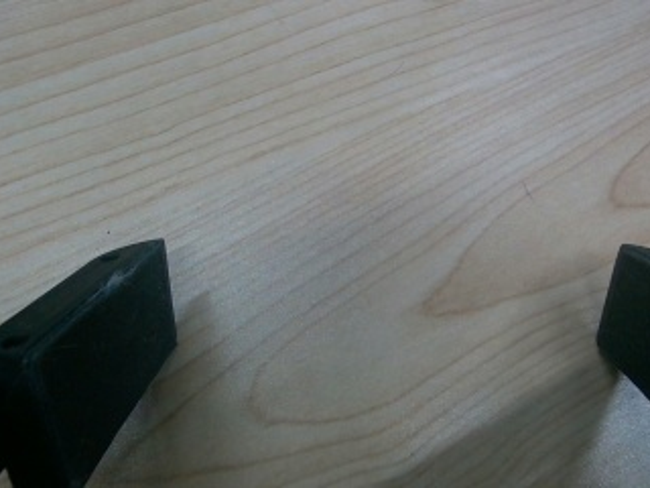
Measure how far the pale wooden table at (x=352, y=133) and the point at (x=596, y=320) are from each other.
77 mm.

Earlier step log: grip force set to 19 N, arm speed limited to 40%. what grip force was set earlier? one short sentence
The grip force was set to 19 N.

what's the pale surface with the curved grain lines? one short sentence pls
It's a wooden or wood-look surface, probably a tabletop.

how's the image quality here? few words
Slightly soft and grainy, dim lighting

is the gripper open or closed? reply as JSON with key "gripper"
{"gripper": "open"}

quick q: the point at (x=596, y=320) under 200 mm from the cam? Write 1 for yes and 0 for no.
1

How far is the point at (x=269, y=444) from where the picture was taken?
92 mm.

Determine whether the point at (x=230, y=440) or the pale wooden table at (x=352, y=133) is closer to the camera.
The point at (x=230, y=440).

